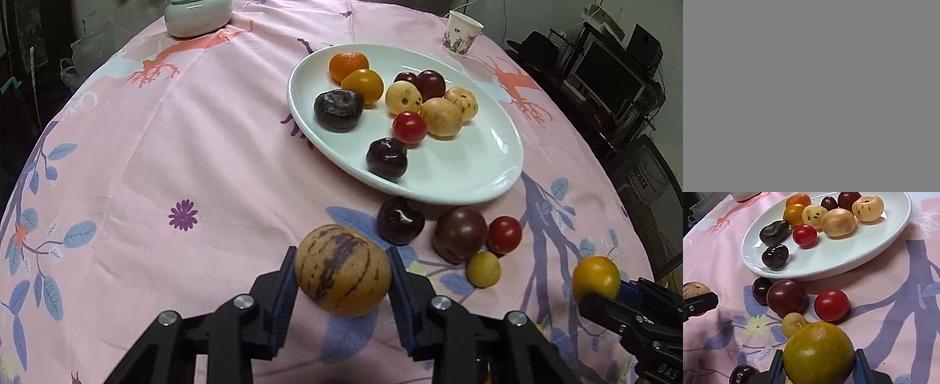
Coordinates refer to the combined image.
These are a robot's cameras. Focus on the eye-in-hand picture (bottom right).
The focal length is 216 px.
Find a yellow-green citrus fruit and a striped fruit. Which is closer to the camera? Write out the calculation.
Yellow-green citrus fruit: pixel (818, 358), depth ≈ 10.3 cm
Striped fruit: pixel (693, 290), depth ≈ 20.1 cm
Depths: 10.3 < 20.1
Answer: yellow-green citrus fruit
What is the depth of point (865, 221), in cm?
27.9
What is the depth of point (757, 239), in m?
0.332
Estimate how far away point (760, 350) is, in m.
0.214
